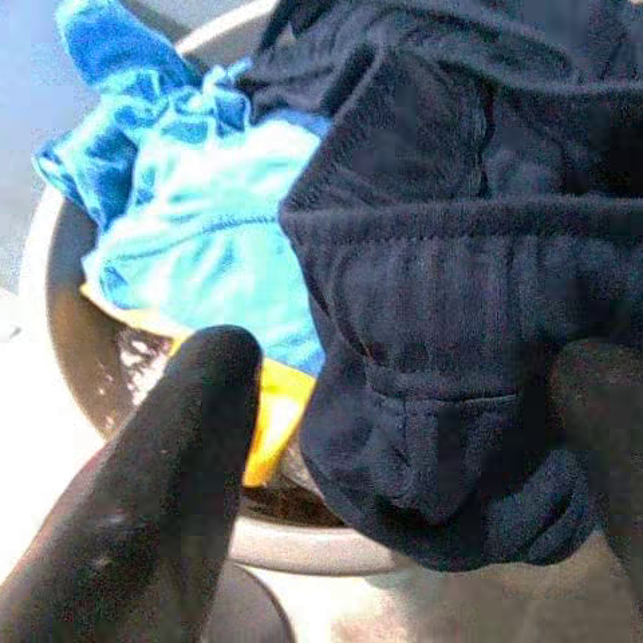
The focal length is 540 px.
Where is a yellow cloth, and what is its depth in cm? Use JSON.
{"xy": [286, 387], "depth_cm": 19.5}
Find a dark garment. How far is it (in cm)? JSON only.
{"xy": [482, 220], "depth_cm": 9.5}
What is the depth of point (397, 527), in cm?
13.8
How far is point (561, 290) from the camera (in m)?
0.099
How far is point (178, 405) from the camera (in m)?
0.072
